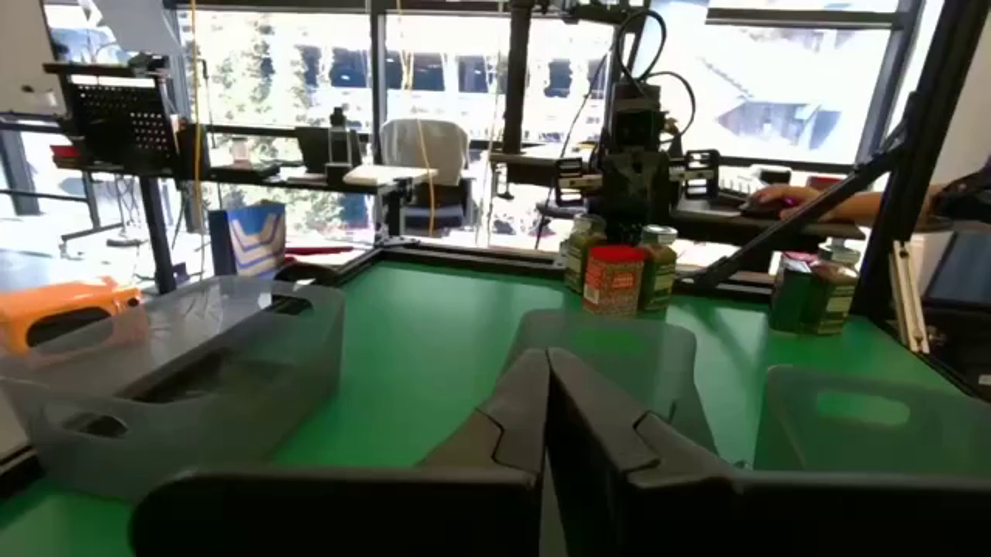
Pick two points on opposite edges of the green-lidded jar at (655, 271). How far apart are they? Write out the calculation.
True size ≈ 11.2 cm
Edge pixels: (654, 310), (658, 227)
Size in the image = √((658 − 654)² + (310 − 227)²) = 83 px
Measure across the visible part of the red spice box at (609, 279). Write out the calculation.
True size ≈ 7.0 cm
Edge pixels: (585, 276), (639, 283)
Size in the image = √((639 − 585)² + (283 − 276)²) = 54 px
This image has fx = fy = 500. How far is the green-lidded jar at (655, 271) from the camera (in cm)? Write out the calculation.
Distance = focal length × true size ÷ size in the image = 500 × 11.2 ÷ 83 = 67.5 cm
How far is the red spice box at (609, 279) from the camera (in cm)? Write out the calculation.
Distance = focal length × true size ÷ size in the image = 500 × 7.0 ÷ 54 = 64.8 cm
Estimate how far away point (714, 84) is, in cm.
307.8
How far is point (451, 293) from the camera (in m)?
0.698
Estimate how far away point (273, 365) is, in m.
0.461
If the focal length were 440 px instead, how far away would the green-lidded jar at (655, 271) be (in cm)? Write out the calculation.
Distance = focal length × true size ÷ size in the image = 440 × 11.2 ÷ 83 = 59.4 cm
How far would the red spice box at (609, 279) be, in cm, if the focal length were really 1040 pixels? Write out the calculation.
Distance = focal length × true size ÷ size in the image = 1040 × 7.0 ÷ 54 = 134.8 cm
